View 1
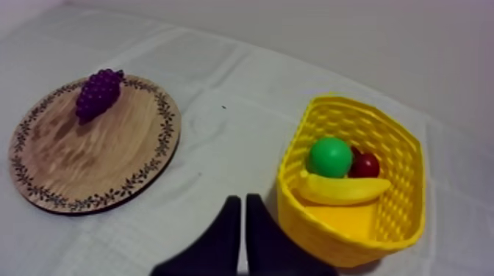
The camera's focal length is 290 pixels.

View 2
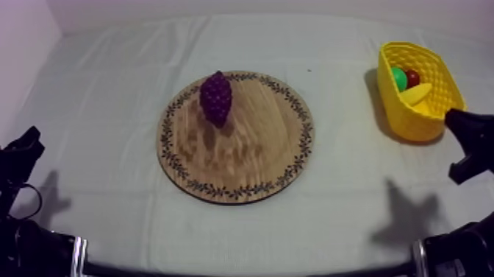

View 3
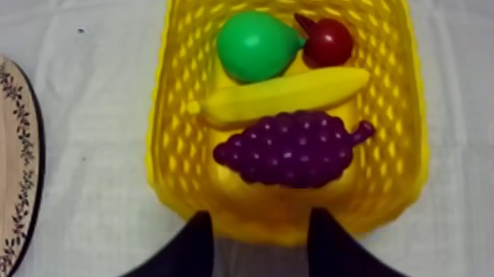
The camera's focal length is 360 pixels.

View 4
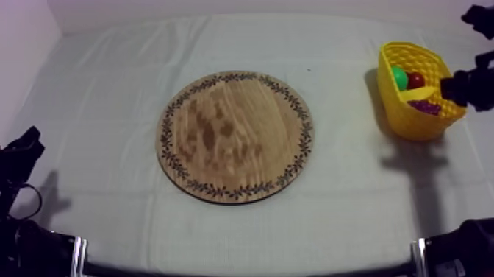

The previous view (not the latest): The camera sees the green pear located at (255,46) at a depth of 28.8 centimetres.
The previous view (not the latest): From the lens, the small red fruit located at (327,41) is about 30.2 centimetres away.
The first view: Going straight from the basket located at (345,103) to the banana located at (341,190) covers 12.8 centimetres.
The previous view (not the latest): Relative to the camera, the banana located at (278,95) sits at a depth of 29.4 centimetres.
